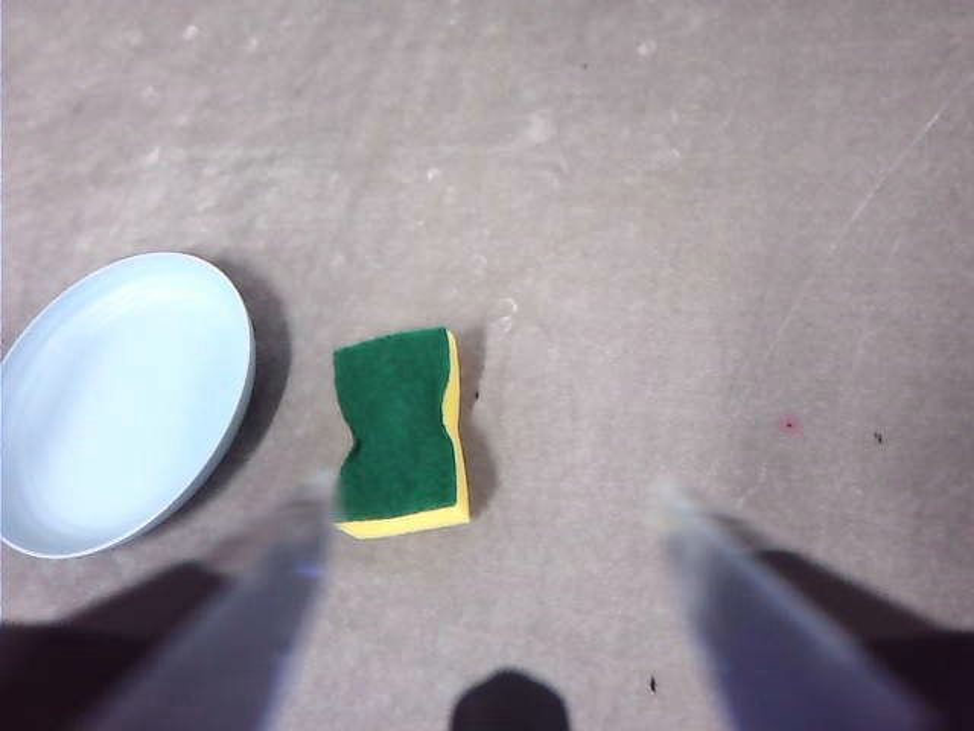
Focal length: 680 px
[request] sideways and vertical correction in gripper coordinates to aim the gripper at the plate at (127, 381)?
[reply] In the gripper frame, pointing the fingers straight at the plate at (127, 381) calls for a shift of 24.2 cm left and 10.1 cm down.
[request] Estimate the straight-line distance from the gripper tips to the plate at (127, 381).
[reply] 39.9 cm away.
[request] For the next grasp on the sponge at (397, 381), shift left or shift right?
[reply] I'm going with left.
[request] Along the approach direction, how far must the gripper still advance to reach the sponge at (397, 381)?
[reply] 21.3 cm forward.
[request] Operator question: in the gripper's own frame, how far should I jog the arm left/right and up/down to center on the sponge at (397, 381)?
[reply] Move the gripper 5.2 cm left and 6.5 cm down.
